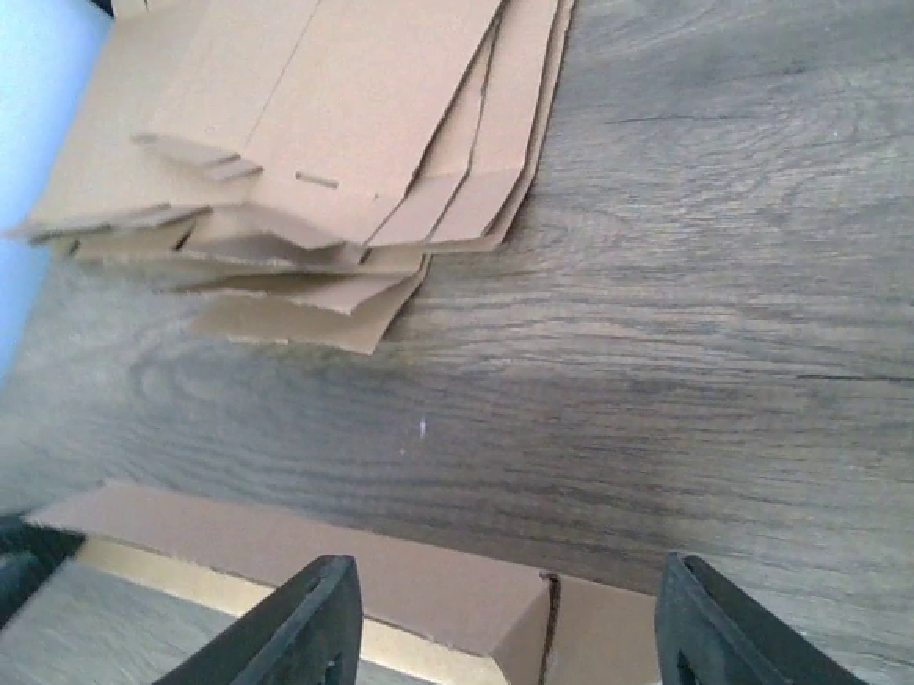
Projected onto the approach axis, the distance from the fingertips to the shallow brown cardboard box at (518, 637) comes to 1.0 inches.
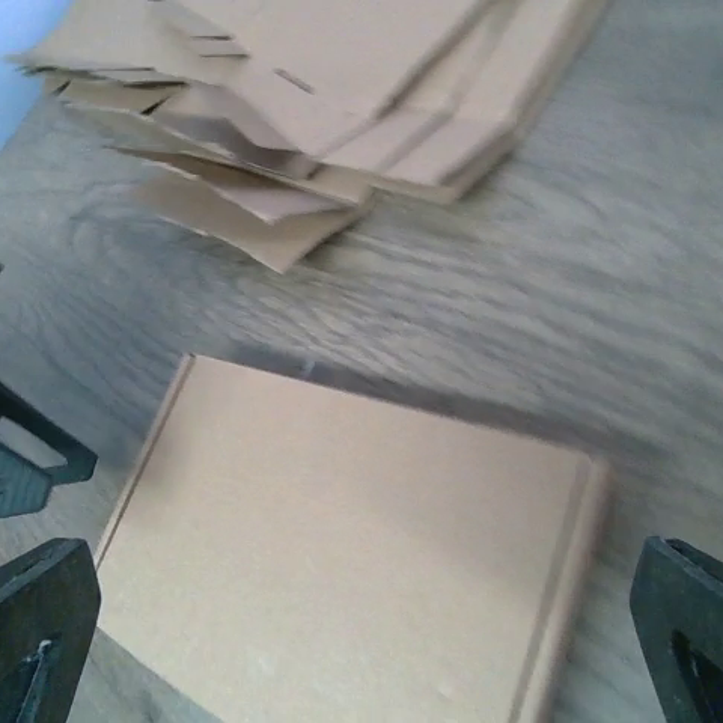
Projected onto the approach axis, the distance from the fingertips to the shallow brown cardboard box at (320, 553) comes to 3.8 inches.
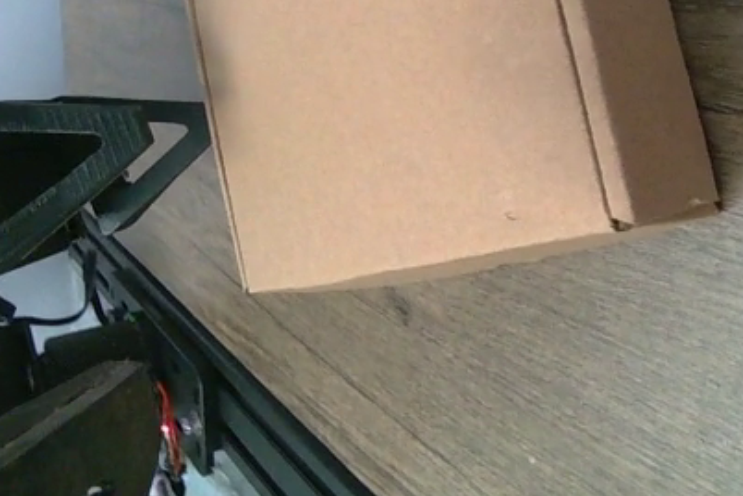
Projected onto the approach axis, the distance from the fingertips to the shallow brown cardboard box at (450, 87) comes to 3.5 inches.
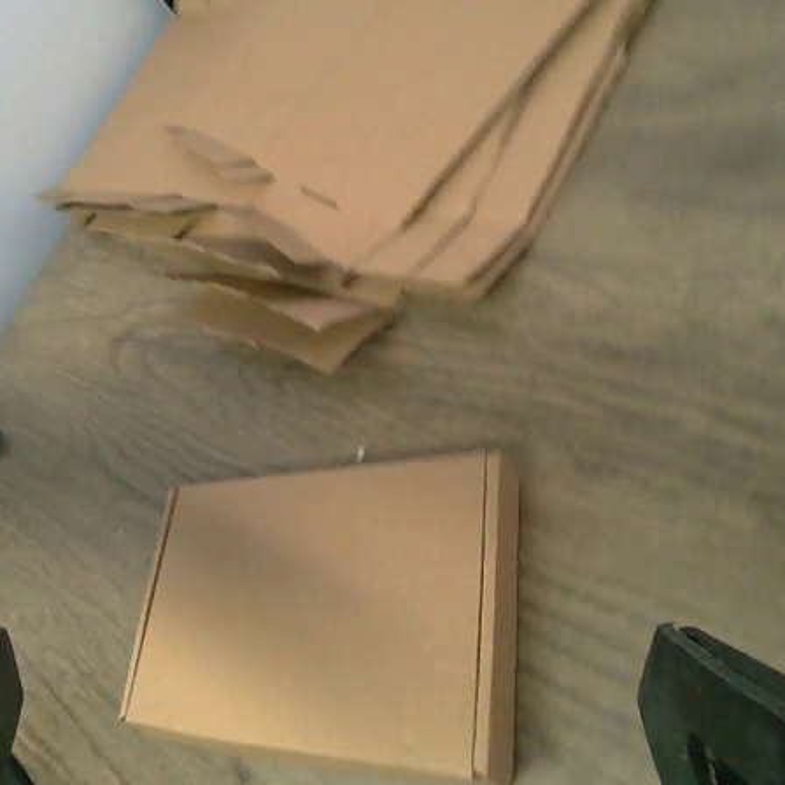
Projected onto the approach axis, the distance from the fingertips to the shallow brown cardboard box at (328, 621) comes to 6.8 inches.
